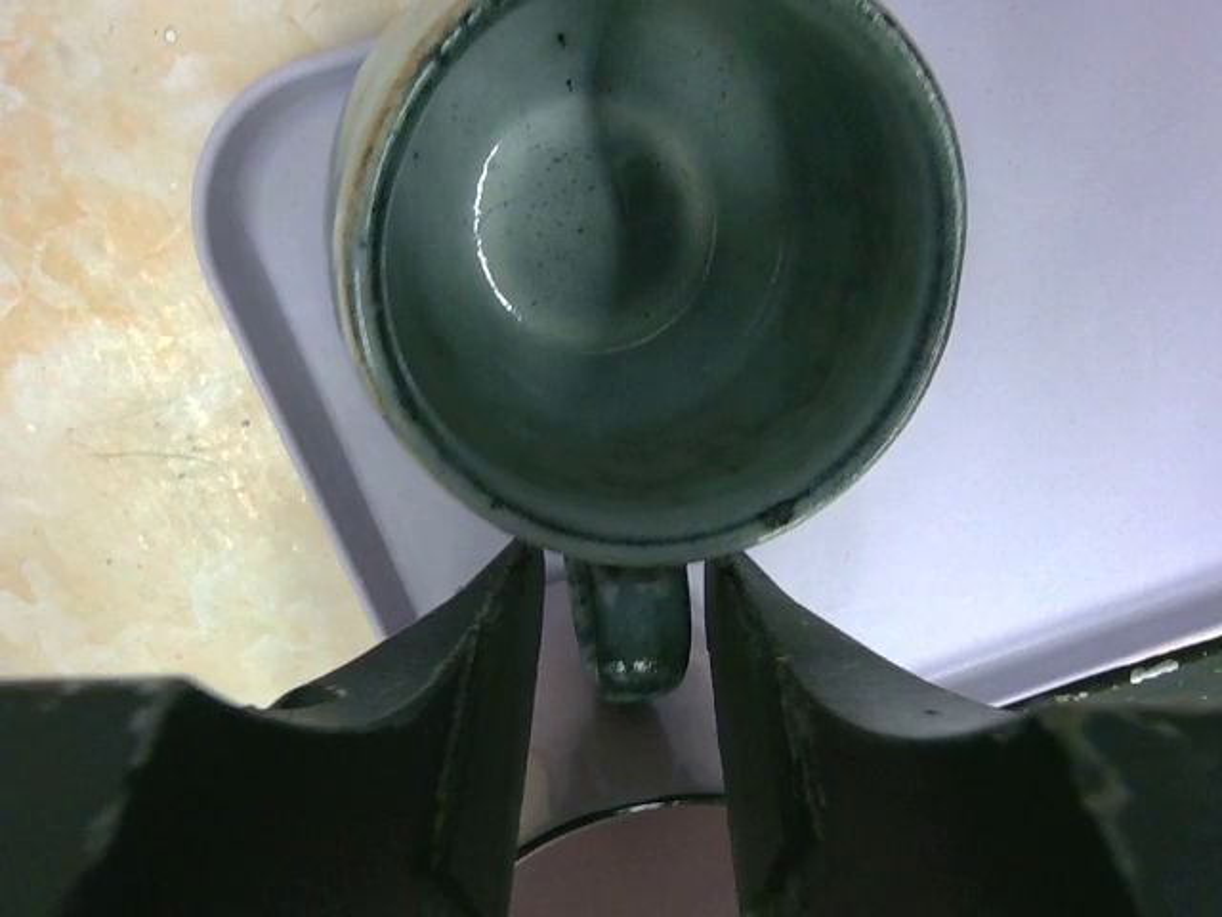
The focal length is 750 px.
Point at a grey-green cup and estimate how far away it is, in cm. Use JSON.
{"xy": [646, 243], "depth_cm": 16.6}
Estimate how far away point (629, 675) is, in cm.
12.6
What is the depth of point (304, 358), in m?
0.172
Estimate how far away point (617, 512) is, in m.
0.111
